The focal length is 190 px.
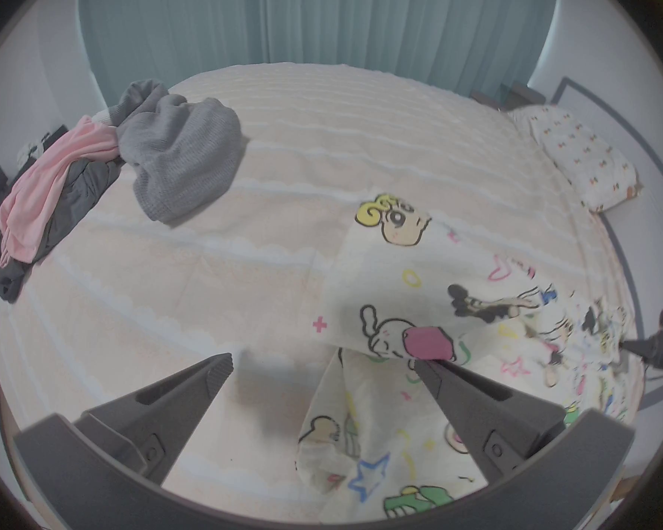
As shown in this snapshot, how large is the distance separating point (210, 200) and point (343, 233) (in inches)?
5.29

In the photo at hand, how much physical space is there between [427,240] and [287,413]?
13.3 cm

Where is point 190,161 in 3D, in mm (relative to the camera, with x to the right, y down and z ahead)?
(-132, -98, 142)

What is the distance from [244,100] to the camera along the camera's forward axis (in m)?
0.319

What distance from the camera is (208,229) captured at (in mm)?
152

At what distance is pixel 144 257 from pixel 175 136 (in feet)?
0.457

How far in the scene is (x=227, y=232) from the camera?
15.2 centimetres

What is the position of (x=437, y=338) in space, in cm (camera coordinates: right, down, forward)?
(4.9, 3.4, 8.0)

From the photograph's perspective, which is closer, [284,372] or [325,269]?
[284,372]

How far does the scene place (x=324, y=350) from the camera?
114 mm

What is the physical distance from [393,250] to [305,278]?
6.5cm

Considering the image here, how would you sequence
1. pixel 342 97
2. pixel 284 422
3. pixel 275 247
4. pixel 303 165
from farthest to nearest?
pixel 342 97, pixel 303 165, pixel 275 247, pixel 284 422

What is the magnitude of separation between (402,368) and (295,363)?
0.064 metres

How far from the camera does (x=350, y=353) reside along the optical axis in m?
0.105

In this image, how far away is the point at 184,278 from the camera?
0.420 feet

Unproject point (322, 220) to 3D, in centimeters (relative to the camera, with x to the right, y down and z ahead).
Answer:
(-0.7, -3.8, 16.4)

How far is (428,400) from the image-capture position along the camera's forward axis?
87 mm

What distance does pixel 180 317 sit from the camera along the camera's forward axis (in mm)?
113

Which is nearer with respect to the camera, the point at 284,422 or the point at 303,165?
the point at 284,422

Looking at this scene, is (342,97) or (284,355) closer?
(284,355)

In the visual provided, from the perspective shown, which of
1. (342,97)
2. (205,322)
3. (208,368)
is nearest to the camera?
(208,368)

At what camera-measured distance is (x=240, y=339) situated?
113 millimetres
